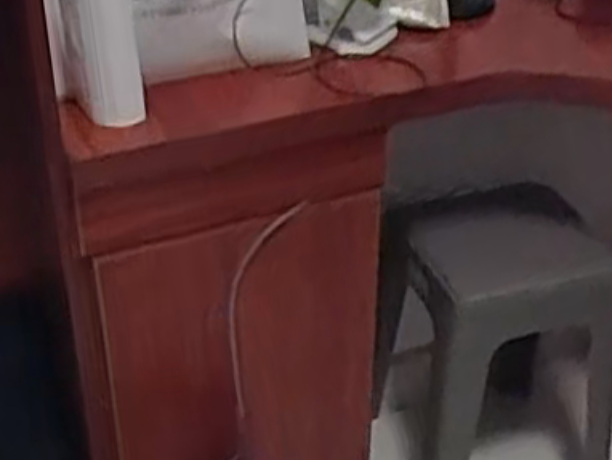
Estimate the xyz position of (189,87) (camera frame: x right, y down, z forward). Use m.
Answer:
(-0.141, -0.172, 1.343)

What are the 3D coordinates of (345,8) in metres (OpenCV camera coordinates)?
(0.050, -0.281, 1.415)

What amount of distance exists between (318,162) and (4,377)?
0.485 meters

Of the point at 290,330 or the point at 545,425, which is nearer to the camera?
the point at 290,330

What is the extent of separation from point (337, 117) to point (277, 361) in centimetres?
37.6

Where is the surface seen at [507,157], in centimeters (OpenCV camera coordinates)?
(32.5, -11.6, 177.2)

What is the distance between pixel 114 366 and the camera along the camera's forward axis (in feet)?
4.648

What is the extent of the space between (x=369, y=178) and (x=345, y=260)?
12.6 cm

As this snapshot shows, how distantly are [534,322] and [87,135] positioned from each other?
74.5cm

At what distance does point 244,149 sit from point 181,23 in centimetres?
17.0

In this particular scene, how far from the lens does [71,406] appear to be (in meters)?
1.436

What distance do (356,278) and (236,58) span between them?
0.341m

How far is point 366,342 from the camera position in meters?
1.595

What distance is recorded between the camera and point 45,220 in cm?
155.1

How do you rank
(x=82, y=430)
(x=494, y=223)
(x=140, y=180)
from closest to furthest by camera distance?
(x=140, y=180)
(x=82, y=430)
(x=494, y=223)

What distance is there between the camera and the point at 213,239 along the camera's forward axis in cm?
132.5

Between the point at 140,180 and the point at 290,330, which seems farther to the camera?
the point at 290,330

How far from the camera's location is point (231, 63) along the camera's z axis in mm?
1390

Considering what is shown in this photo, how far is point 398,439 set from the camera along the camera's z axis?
1.867m

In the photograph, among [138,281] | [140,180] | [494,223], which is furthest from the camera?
[494,223]

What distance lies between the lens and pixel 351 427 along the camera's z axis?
1653 mm

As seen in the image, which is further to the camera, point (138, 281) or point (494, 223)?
point (494, 223)

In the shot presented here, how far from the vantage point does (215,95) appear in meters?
1.332
